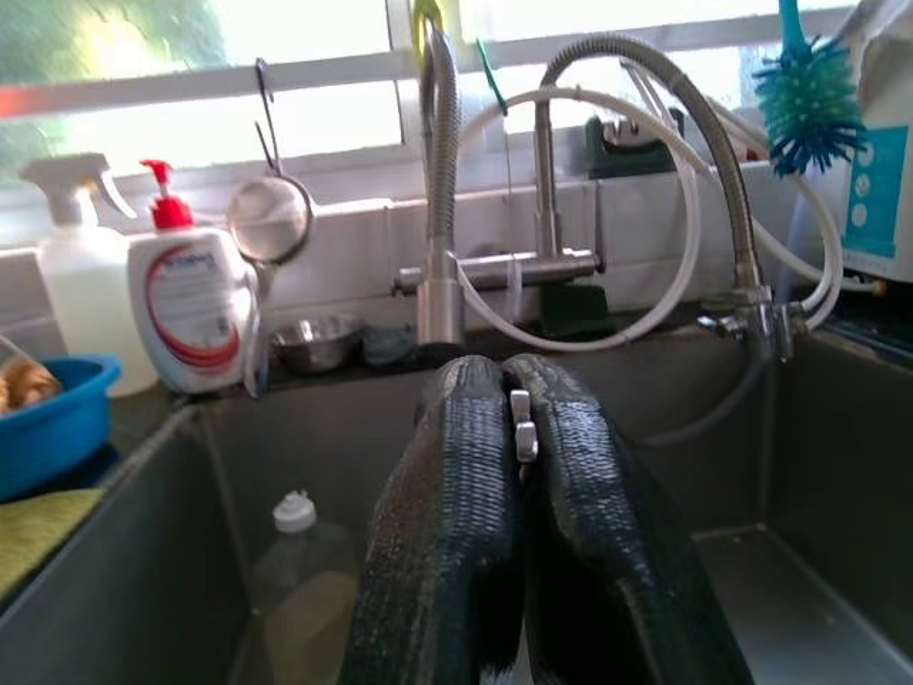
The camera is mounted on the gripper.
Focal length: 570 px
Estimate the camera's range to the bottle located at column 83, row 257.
roughly 18.1 inches

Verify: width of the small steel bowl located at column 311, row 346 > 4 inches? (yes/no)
no

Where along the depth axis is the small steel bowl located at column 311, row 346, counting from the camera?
roughly 19.2 inches

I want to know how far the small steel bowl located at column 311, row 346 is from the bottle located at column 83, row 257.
roughly 7.6 inches

